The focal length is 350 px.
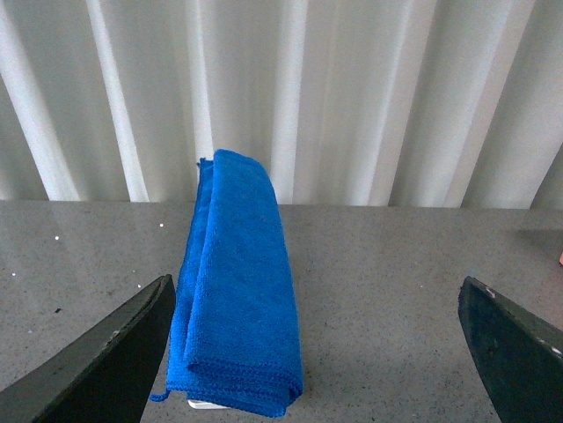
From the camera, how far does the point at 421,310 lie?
47.8 cm

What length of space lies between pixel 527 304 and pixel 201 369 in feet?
1.60

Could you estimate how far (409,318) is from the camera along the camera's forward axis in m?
0.46

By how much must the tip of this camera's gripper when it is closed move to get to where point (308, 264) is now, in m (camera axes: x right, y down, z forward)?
(0.034, 0.054, 0.449)

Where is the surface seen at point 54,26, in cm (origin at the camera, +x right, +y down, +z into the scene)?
(-35.5, -29.8, 54.6)

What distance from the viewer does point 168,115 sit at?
0.64 metres

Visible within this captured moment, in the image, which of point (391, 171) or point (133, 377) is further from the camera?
point (391, 171)

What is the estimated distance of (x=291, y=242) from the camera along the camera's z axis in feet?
1.98

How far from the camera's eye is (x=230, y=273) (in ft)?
0.99

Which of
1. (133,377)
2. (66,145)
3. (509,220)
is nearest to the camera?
(133,377)

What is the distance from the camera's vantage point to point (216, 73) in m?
0.56

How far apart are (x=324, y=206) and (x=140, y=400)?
0.66 meters

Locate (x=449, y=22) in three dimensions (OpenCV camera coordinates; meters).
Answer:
(0.275, -0.317, 0.567)

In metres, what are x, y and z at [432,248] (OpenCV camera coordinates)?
(0.262, 0.055, 0.606)

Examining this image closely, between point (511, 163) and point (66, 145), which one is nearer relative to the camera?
point (66, 145)

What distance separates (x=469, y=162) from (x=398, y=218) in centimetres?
17.8

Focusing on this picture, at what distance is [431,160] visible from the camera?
0.69 metres

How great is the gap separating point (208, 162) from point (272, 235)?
18.4 centimetres

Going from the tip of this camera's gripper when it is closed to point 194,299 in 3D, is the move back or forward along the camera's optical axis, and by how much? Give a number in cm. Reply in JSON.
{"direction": "forward", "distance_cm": 16.8}

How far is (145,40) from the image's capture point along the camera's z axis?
1.808 feet

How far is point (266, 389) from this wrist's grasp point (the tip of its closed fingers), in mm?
173

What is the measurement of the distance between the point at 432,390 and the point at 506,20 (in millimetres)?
539

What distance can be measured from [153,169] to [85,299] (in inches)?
10.99

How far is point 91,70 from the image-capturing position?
1.911ft

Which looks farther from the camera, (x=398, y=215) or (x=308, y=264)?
(x=398, y=215)

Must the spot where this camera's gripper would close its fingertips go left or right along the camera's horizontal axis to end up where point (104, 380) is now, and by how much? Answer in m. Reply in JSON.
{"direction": "left", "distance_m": 0.044}

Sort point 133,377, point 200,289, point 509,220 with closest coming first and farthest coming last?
point 133,377 < point 200,289 < point 509,220
